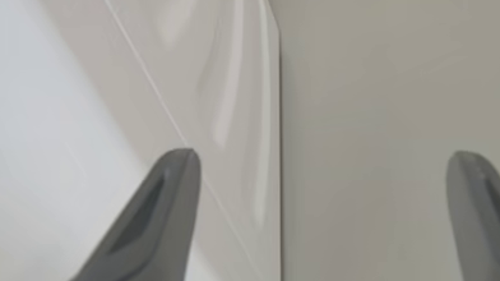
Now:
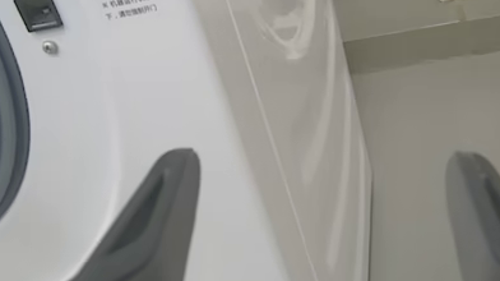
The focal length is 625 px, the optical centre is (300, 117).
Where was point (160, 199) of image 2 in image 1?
on the gripper
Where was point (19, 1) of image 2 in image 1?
out of view
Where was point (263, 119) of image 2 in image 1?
out of view
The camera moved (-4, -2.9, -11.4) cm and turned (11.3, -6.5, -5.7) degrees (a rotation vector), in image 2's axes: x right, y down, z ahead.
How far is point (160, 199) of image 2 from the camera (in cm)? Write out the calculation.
Same point in image 1: it moves with the camera, so can't triangulate
Estimated depth ≈ 9.5 cm
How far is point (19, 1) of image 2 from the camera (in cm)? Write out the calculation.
Same point in image 1: out of view, so can't triangulate
Estimated depth ≈ 35.9 cm
